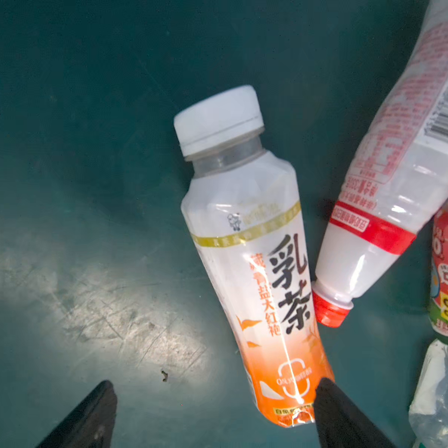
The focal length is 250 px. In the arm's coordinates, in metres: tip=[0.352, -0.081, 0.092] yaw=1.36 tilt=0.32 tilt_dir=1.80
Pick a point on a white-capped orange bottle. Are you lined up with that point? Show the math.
White-capped orange bottle: pixel (239, 204)
Where the gripper would land: (177, 281)
Offset right in the picture ≈ 0.022 m
Offset up in the picture ≈ 0.057 m
Picture right, in the arm's axes = (cos(yaw), sin(yaw)) = (cos(1.36), sin(1.36)) = (0.209, 0.978)
Picture up, in the arm's axes = (-sin(yaw), cos(yaw)) = (-0.978, 0.209)
Move = offset right · picture right + offset up · picture up = 0.022 · (0.209, 0.978) + 0.057 · (-0.978, 0.209) = (-0.051, 0.033) m
New position = tip + move = (0.352, -0.081) + (-0.051, 0.033) = (0.301, -0.048) m
Distance to move = √((-0.051)² + 0.033²) = 0.061 m
Lined up (within 0.02 m)? 0.061 ≥ 0.02, so no
